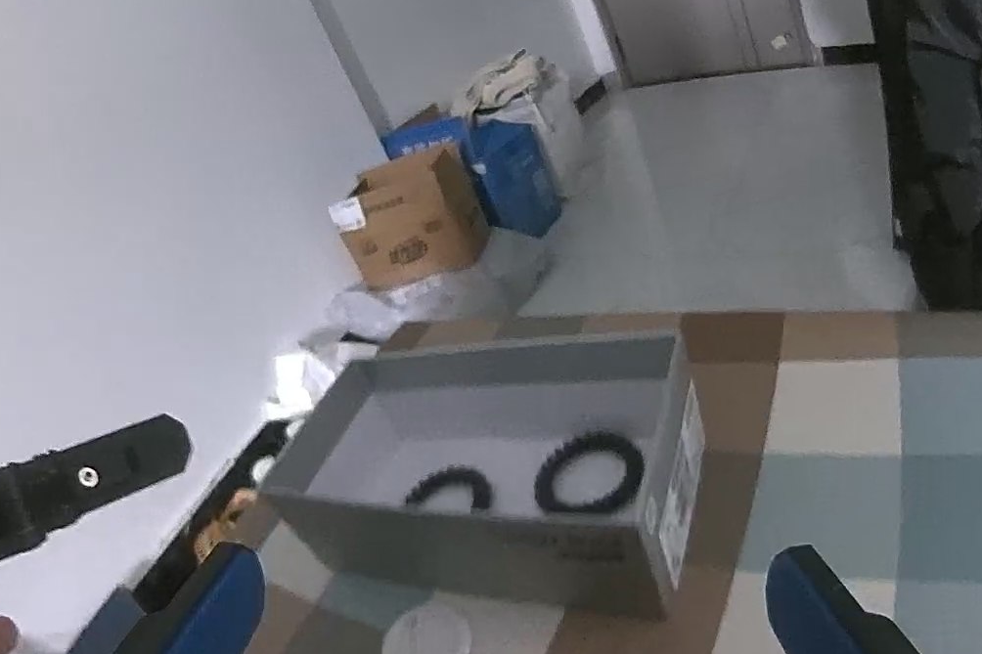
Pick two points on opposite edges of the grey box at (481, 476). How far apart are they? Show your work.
True span: about 11.7 cm
Edge pixels: (465, 594), (500, 338)
Apparent span = sqrt((500 - 465)^2 + (594 - 338)^2) = 258 px
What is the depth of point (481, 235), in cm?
126.1
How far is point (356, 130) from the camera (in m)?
1.30
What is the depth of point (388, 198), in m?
1.15
